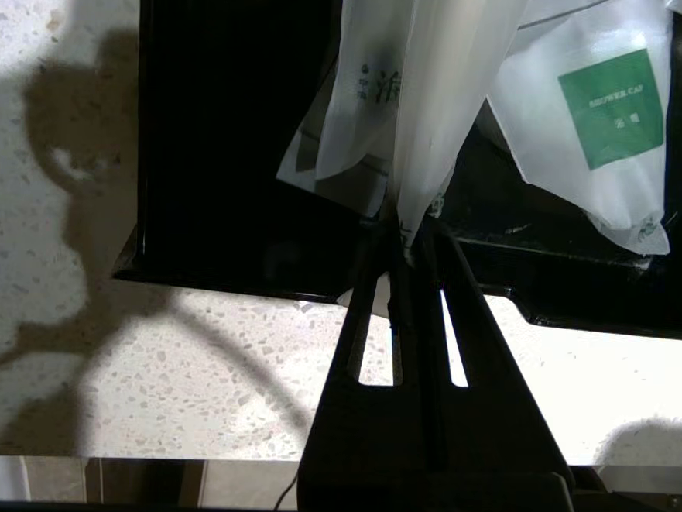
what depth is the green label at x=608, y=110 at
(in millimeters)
Around 141 millimeters.
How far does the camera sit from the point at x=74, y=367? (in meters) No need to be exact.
0.22 meters from the camera.
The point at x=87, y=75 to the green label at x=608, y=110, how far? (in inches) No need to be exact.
It comes to 6 inches.
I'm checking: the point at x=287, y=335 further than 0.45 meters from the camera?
no
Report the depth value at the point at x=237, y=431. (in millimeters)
It's roughly 247 millimeters from the lens.
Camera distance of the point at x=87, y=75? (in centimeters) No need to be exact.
Looks like 16 centimeters.
